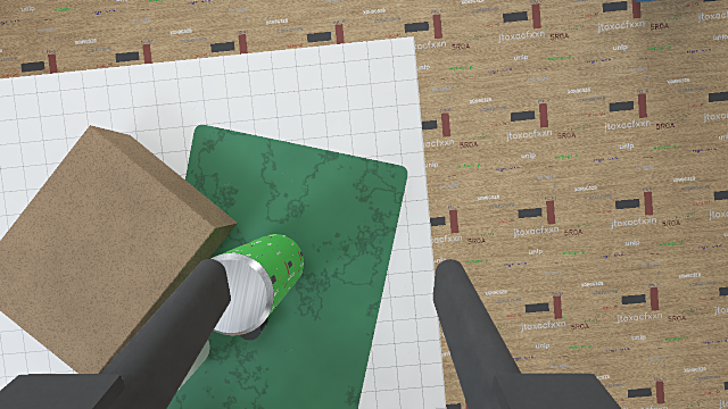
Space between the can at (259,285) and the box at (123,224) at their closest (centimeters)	3.1
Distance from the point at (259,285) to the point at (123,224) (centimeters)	18.0
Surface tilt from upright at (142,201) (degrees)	90
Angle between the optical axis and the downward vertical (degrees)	2
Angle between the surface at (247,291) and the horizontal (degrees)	0
